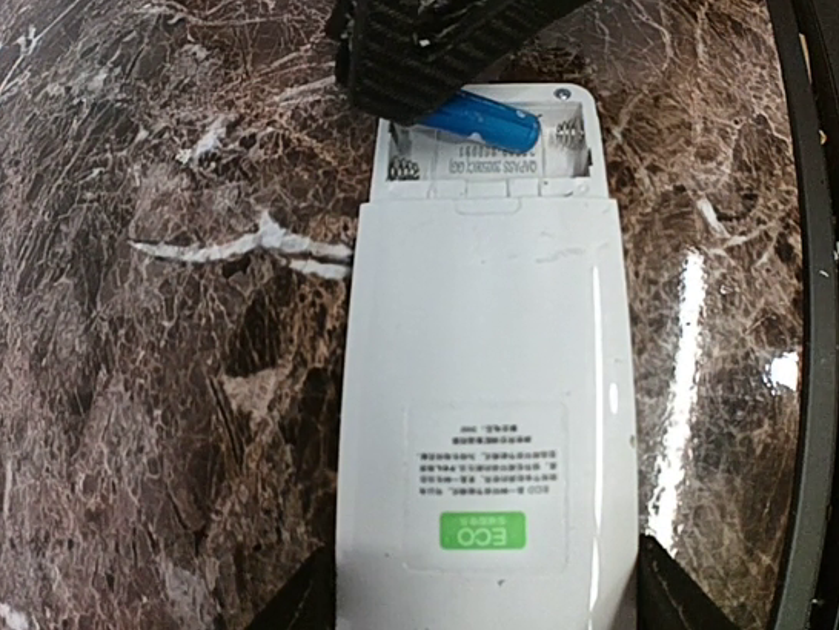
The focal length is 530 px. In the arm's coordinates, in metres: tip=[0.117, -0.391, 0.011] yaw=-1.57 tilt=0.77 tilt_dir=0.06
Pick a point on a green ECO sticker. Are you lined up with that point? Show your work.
Green ECO sticker: pixel (466, 530)
Going straight down, the gripper lands at: (485, 570)
Offset right in the image ~ -0.003 m
Offset up in the image ~ 0.010 m
Image right, in the arm's axes = (cos(yaw), sin(yaw)) = (cos(-1.57), sin(-1.57)) = (0.001, -1.000)
Image up, in the arm's axes = (-sin(yaw), cos(yaw)) = (1.000, 0.001)
Move = offset right * image right + offset up * image up = -0.003 * (0.001, -1.000) + 0.010 * (1.000, 0.001) = (0.010, 0.003) m
Goal = tip + move = (0.117, -0.391) + (0.010, 0.003) = (0.127, -0.388) m
Length of the move = sqrt(0.010**2 + 0.003**2) = 0.010 m
Lined up (within 0.02 m)? 0.010 < 0.02, so yes
